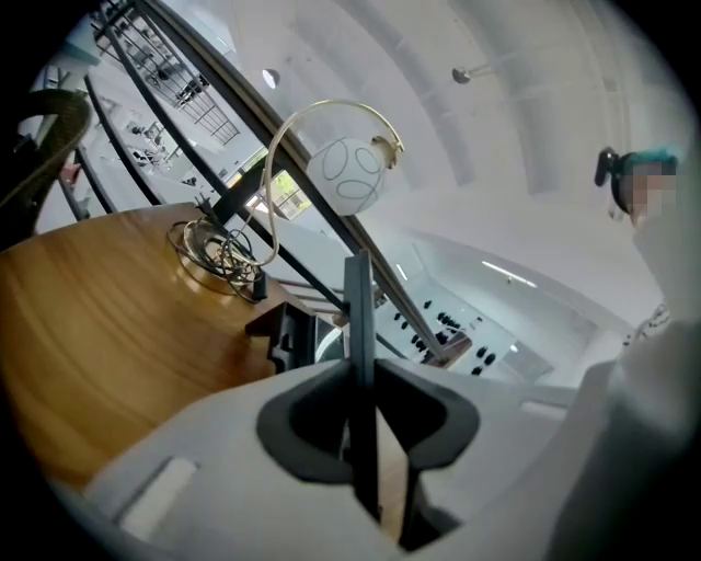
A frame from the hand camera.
the depth at pixel (505, 331)? Use a full sentence. -> The photo places pixel (505, 331) at a depth of 269cm.
Report the point-to-point distance between pixel (326, 259) and pixel (505, 331). Use a full sentence. -> From pixel (326, 259) to pixel (505, 331) it is 383cm.
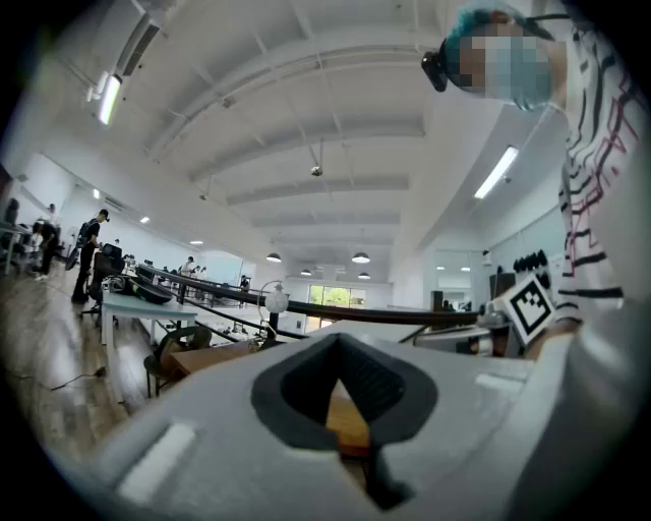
the depth at pixel (416, 312)? Use a full sentence. -> The photo places pixel (416, 312) at a depth of 93cm.
Report the point-to-point distance between pixel (327, 117) and pixel (229, 129). Use a full sentence. -> From pixel (327, 117) to pixel (229, 129) it is 204cm.
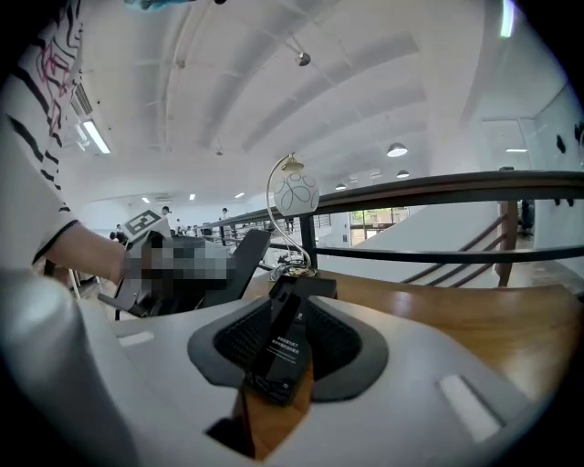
the depth at pixel (245, 108)? Use a full sentence. -> The photo places pixel (245, 108) at a depth of 277cm.
Report the point-to-point distance between pixel (286, 172) and pixel (189, 118). Use a full sentence. -> From pixel (286, 172) to pixel (189, 118) it is 435cm.
